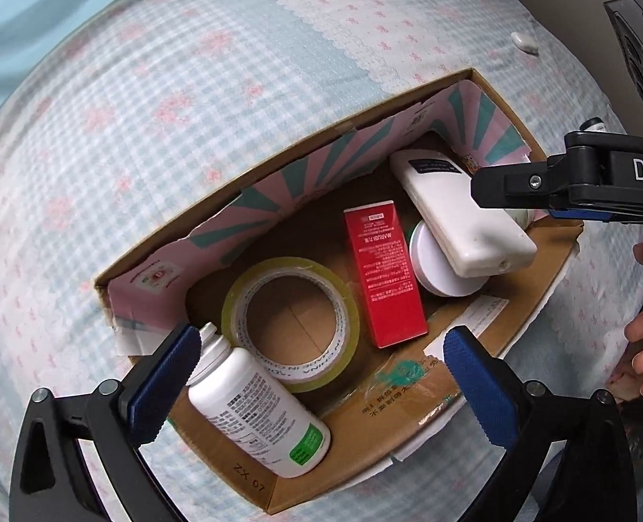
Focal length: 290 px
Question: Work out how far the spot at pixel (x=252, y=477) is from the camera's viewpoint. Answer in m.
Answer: 0.150 meters.

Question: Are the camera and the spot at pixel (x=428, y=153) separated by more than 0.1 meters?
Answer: Yes.

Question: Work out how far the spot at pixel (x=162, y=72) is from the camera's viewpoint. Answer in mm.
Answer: 259 millimeters.

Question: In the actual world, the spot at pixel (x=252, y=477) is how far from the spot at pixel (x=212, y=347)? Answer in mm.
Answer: 95 millimeters.

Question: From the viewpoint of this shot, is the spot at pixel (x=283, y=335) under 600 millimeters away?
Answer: Yes.

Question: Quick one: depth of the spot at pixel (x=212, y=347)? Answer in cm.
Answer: 16.1 centimeters.

